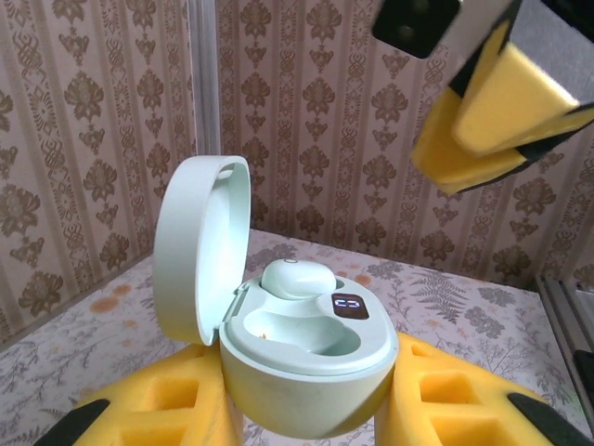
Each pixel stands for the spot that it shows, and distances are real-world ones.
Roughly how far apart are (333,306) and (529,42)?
12.9 cm

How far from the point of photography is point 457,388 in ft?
0.228

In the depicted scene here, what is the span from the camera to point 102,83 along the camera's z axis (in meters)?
0.573

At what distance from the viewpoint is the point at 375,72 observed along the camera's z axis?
0.667 metres

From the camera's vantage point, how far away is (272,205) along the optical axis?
0.860 metres

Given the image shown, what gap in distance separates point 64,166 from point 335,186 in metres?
0.494

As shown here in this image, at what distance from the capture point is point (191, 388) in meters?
0.068

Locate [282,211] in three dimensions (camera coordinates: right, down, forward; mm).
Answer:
(-41, -29, 856)

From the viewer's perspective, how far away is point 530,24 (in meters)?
0.140

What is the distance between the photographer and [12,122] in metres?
0.464

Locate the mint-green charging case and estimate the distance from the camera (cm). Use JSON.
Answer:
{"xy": [307, 371], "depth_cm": 6.2}

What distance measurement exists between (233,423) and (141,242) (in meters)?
0.721

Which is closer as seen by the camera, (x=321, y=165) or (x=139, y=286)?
(x=139, y=286)

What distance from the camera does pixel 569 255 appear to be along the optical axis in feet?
2.170

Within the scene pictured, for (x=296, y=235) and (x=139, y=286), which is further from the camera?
(x=296, y=235)

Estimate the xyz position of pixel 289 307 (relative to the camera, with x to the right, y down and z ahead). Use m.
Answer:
(-0.003, 0.021, 0.089)

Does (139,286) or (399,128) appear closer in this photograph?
(139,286)
